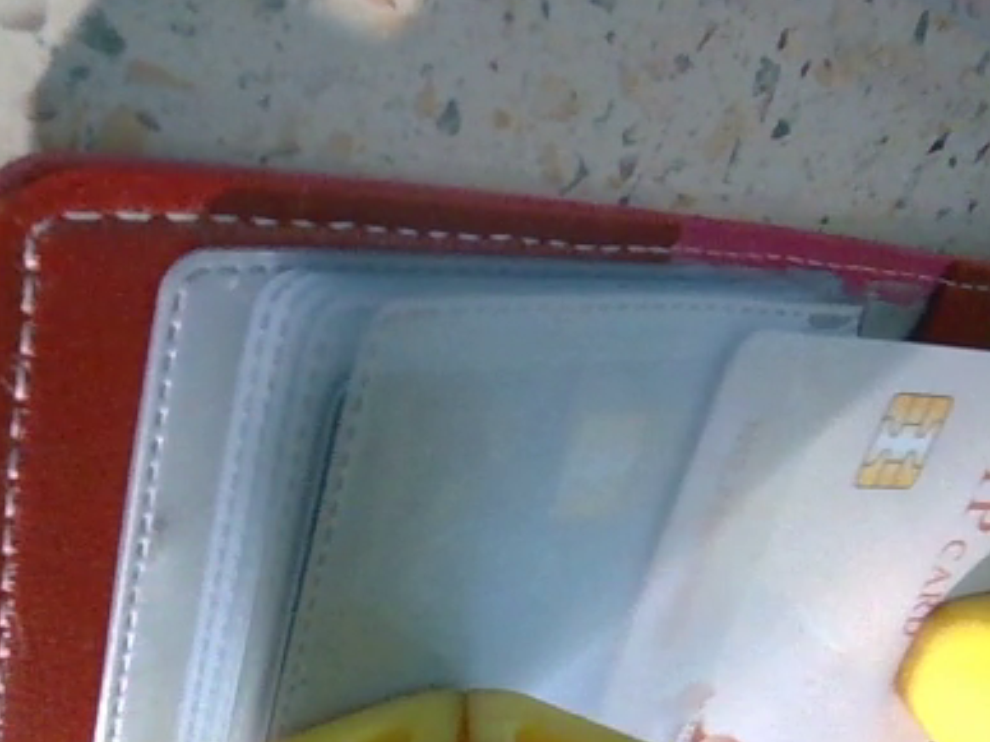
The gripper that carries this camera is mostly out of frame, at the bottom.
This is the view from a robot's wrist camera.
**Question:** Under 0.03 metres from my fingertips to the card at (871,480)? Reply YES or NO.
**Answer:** NO

